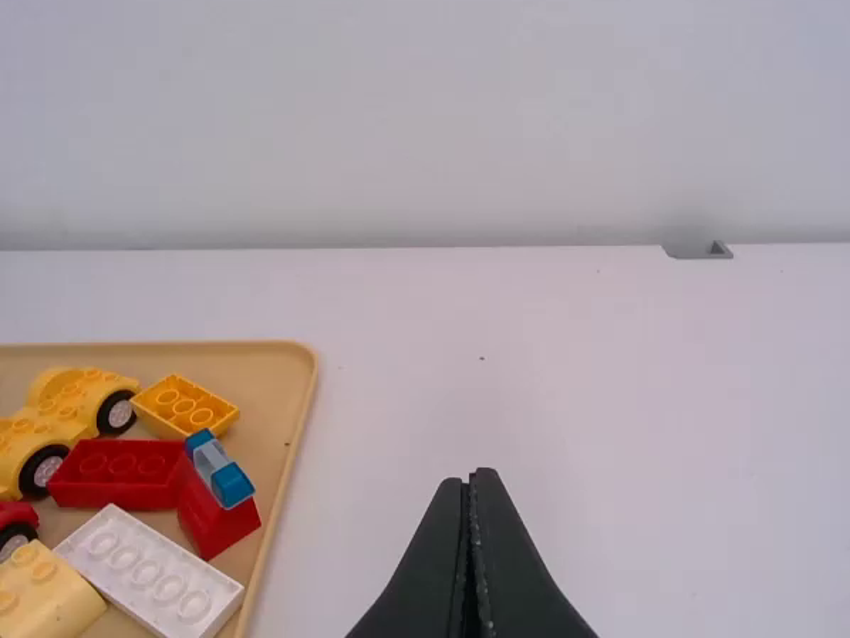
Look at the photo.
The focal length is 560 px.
(1) If a scanner read this picture from top to bottom, which of the white brick at [149, 574] or the yellow car would get scanned first?
A: the yellow car B: the white brick
Solution: A
(2) If this image were a map with north pointing up, which of the yellow car or the pale brick at [43, 603] would lie further north?
A: the pale brick B: the yellow car
Solution: B
